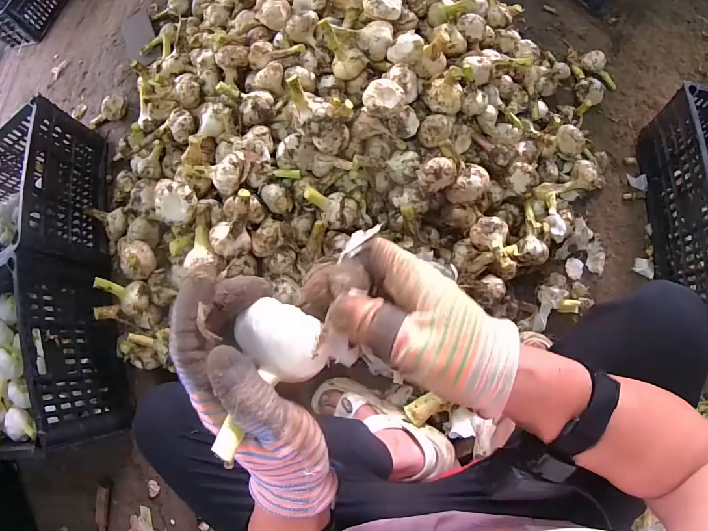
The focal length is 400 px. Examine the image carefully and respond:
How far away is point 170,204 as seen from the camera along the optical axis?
51.9 cm

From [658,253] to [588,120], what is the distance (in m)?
0.317

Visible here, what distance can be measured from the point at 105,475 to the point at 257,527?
1.900ft

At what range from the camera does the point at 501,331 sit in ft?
0.681

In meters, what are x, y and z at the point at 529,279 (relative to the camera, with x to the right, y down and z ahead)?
(0.307, 0.024, 0.656)

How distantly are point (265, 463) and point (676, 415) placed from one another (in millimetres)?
262

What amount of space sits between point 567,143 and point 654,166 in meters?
0.204

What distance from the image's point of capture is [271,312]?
215 millimetres

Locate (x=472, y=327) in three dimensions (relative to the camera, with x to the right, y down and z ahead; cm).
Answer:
(6.1, 3.2, 20.1)

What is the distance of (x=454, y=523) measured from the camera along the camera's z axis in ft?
0.902

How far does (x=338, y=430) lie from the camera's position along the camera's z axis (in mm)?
539

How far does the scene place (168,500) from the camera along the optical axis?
1.909 ft

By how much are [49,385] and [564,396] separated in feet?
2.082

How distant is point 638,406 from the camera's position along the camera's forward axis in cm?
19.4

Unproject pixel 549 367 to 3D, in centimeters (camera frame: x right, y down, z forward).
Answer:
(11.3, 6.0, 20.7)

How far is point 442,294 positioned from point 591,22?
959 millimetres

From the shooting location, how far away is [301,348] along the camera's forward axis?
0.210 meters

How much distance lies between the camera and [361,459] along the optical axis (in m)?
0.492
